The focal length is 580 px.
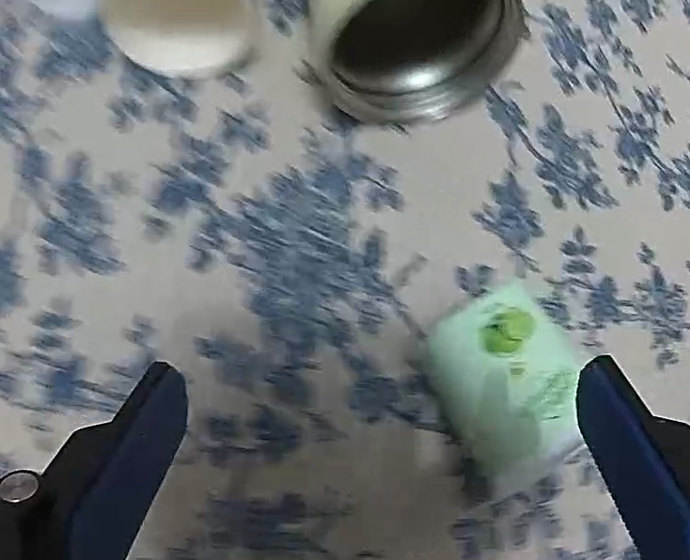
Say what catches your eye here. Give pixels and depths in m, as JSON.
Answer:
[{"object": "white paper cup", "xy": [182, 15], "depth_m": 0.238}]

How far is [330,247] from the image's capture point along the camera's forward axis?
0.241 metres

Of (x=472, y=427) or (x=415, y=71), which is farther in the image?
(x=415, y=71)

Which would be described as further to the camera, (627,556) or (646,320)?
(646,320)

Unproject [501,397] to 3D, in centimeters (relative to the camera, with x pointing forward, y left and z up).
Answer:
(17.8, -4.9, -3.8)

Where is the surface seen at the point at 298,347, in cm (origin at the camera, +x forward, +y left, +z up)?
(22.5, 1.8, -2.6)

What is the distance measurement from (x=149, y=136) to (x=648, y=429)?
0.771 feet

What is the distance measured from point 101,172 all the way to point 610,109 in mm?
265

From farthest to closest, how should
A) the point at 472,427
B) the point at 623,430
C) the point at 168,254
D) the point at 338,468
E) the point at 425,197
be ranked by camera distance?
the point at 425,197, the point at 168,254, the point at 338,468, the point at 472,427, the point at 623,430

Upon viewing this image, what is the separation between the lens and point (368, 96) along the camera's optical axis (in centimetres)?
25.2

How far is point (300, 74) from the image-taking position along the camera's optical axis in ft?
0.886

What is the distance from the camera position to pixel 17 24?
26.8cm

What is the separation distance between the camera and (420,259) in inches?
9.56

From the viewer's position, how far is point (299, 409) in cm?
21.7

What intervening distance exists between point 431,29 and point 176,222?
14.7 cm

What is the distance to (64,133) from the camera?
247mm

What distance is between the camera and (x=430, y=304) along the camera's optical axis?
23.6 centimetres

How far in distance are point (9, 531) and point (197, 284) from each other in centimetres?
16.6
